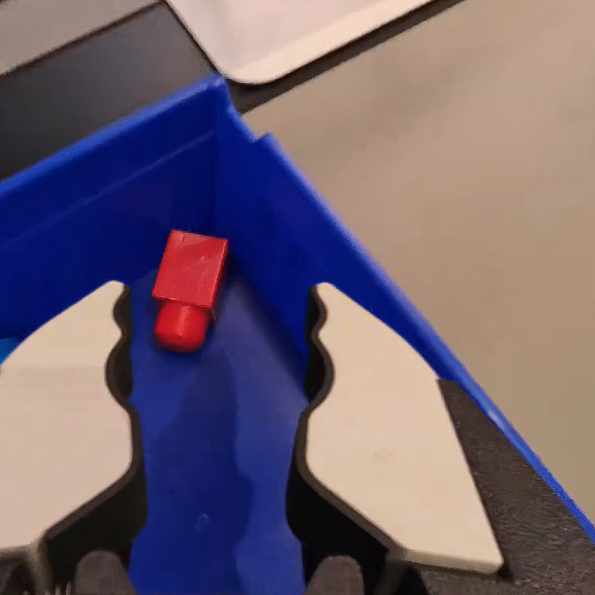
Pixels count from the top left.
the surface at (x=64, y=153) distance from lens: 164 mm
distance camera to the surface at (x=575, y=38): 346 mm
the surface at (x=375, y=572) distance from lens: 66 mm
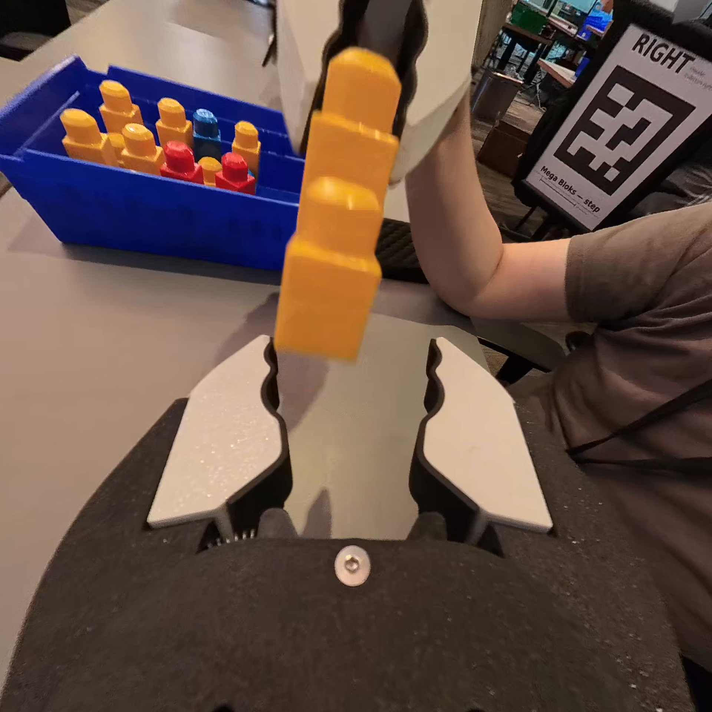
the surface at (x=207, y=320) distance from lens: 321 mm
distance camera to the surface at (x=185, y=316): 316 mm
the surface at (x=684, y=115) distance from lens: 493 mm
